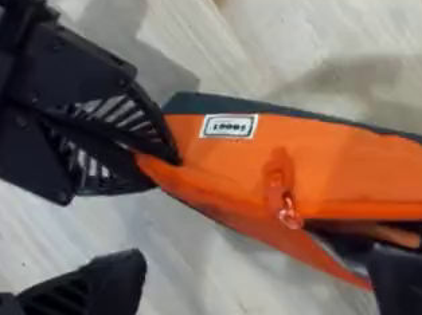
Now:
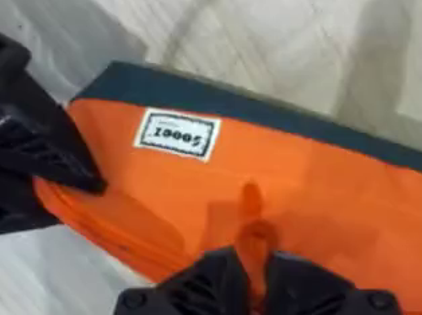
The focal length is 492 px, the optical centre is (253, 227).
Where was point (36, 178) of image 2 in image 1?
[139, 154]
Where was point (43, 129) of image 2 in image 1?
[149, 112]
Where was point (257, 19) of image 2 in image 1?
[277, 54]
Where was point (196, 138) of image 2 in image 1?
[243, 126]
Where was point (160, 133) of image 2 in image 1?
[217, 127]
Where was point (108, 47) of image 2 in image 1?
[173, 85]
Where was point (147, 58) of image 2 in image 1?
[200, 88]
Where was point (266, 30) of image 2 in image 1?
[284, 61]
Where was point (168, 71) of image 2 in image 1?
[216, 96]
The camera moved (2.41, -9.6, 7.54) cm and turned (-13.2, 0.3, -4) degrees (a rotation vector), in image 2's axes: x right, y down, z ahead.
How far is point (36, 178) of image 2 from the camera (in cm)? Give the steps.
Match in image 1: (139, 154)
Lens distortion: small
Without the rotation = (139, 154) rotated by (13.2, -0.3, 4) degrees = (139, 23)
Shift in y = 23 - 178 = -155 px
Pixels from centre = 23 - 227 = -204 px
Depth = (focal length * move down - pixels from centre * move ahead) / shift = (492 * (-9.6) - (-204) * 7.54) / (-155) = (-4723.2 - (-1538.16)) / (-155) = -3185.04 / (-155) = 20.5 cm
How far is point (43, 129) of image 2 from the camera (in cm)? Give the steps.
Match in image 1: (149, 112)
Lens distortion: small
Without the rotation = (149, 112) rotated by (13.2, -0.3, 4) degrees = (150, -25)
Shift in y = -25 - 129 = -154 px
Pixels from centre = -25 - 227 = -252 px
Depth = (focal length * move down - pixels from centre * move ahead) / shift = (492 * (-9.6) - (-252) * 7.54) / (-154) = (-4723.2 - (-1900.08)) / (-154) = -2823.12 / (-154) = 18.3 cm
